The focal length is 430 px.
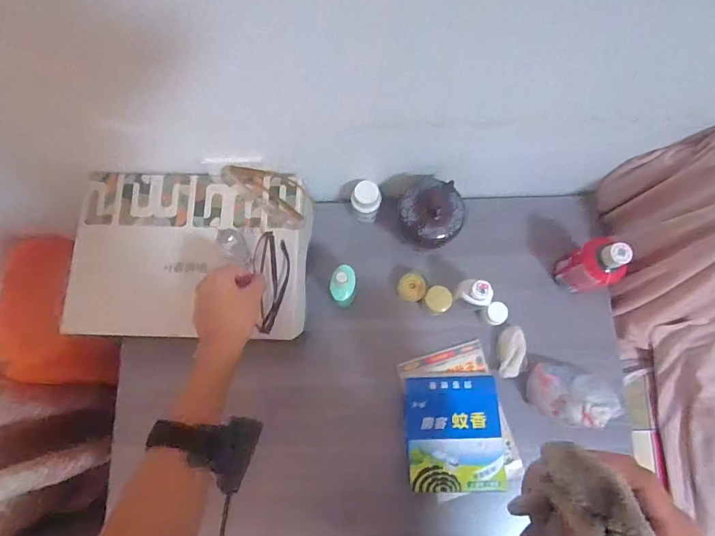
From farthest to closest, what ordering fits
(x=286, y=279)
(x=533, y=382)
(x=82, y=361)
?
(x=82, y=361) > (x=533, y=382) > (x=286, y=279)

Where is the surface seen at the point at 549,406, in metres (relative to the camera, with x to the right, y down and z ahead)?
(0.280, 0.202, 0.625)

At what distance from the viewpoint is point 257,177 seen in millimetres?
621

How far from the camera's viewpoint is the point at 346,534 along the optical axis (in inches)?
25.80

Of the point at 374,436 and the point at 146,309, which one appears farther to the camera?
the point at 374,436

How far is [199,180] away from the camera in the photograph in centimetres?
62.3

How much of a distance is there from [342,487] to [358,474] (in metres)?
0.032

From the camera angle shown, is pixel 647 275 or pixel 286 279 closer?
pixel 286 279

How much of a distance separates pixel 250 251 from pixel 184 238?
0.350 ft

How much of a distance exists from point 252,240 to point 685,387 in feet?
2.670

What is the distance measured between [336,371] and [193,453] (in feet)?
1.073

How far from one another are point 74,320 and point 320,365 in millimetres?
355

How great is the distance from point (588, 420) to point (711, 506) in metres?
0.421

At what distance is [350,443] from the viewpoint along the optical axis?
0.677 meters

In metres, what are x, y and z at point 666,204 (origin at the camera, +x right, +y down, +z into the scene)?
(0.466, -0.095, 0.646)

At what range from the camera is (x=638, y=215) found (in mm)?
684

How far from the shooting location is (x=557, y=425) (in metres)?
0.684

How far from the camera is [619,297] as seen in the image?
0.717 m

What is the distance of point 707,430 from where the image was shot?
0.758 metres

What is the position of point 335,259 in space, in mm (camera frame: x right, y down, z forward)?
(-37, -14, 716)

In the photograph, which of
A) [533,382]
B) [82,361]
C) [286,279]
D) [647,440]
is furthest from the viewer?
[82,361]

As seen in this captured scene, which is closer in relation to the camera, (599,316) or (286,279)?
(286,279)

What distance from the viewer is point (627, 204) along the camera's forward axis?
70.0 cm
